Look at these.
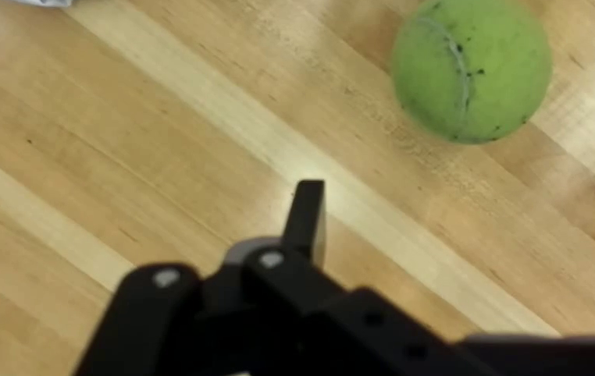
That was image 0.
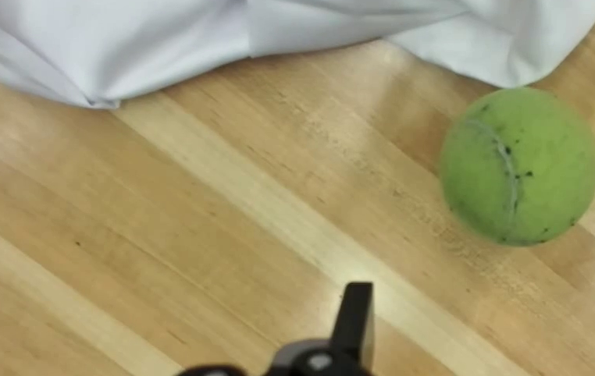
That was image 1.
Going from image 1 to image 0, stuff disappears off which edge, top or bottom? top
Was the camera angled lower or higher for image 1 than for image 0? higher
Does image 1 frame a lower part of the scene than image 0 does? no
